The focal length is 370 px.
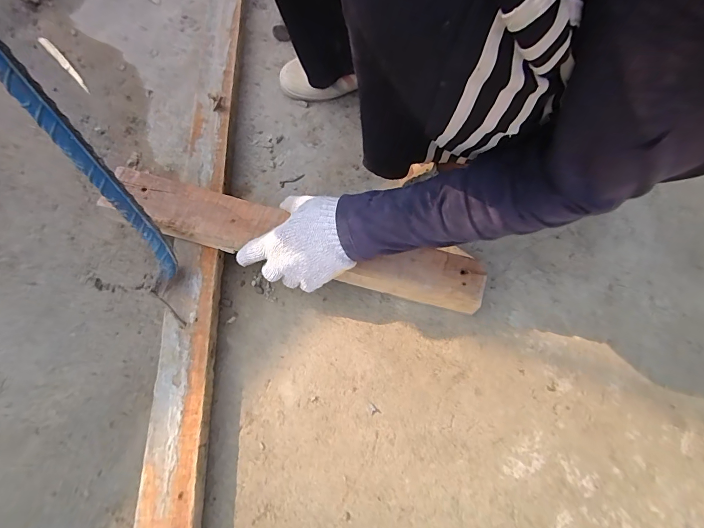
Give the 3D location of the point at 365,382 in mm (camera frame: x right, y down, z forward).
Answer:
(16, 145, 452)

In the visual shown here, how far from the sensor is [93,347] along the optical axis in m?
0.47

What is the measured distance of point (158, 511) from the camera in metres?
0.38

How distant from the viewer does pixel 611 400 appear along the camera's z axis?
432 mm

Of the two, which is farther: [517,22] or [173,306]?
[173,306]

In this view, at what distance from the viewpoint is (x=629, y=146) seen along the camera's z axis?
0.739 ft

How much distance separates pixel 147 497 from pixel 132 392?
0.404ft

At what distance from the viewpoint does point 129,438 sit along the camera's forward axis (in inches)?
17.10

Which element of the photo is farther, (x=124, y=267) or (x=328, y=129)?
(x=328, y=129)

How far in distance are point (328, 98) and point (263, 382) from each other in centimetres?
44.8

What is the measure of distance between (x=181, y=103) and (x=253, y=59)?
0.15 metres

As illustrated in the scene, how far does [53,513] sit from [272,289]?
1.110ft

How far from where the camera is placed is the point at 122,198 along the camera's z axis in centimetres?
38.7

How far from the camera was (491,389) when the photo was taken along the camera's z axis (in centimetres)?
44.4

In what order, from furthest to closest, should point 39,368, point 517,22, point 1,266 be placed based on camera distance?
point 1,266 > point 39,368 > point 517,22

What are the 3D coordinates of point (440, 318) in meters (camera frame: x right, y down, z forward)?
(0.113, 0.070, 0.478)

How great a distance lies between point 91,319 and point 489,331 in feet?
1.69

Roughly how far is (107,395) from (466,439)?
16.88 inches

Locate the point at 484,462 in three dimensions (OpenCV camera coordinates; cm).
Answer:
(14.8, 22.1, 41.4)

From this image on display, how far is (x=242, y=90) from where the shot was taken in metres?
0.63

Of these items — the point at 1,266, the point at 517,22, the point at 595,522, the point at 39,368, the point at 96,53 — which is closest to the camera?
the point at 517,22

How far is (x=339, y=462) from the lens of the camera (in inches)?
16.49
